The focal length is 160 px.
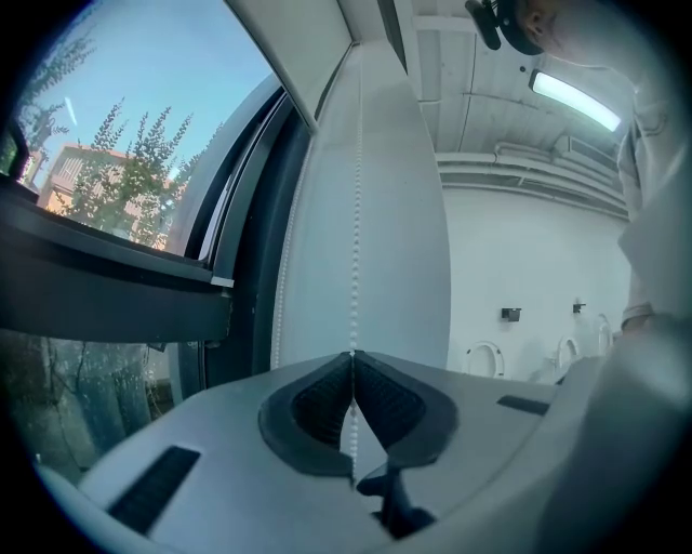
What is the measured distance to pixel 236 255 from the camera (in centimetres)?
19.1

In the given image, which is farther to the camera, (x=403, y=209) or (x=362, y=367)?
(x=403, y=209)

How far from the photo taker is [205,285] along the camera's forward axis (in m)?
0.165

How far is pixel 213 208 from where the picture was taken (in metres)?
0.228

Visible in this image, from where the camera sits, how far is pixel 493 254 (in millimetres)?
1343

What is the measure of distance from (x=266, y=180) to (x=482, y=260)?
1.880 meters

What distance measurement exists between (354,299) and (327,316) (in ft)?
0.124

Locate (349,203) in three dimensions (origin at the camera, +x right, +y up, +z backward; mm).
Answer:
(3, 95, -208)

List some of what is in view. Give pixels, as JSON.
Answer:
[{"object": "bead chain", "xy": [356, 218]}]

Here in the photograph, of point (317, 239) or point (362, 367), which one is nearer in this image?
point (362, 367)

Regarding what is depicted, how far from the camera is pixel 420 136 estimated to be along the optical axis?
19.3cm

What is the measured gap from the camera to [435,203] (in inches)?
6.64

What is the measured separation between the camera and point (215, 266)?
0.538ft

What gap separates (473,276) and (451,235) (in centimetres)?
46.9

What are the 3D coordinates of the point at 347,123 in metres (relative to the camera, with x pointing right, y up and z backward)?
(0.000, 0.298, -0.253)

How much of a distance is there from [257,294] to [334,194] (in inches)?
6.83

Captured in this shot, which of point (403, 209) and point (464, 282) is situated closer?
point (403, 209)

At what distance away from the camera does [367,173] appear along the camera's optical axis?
8.24 inches
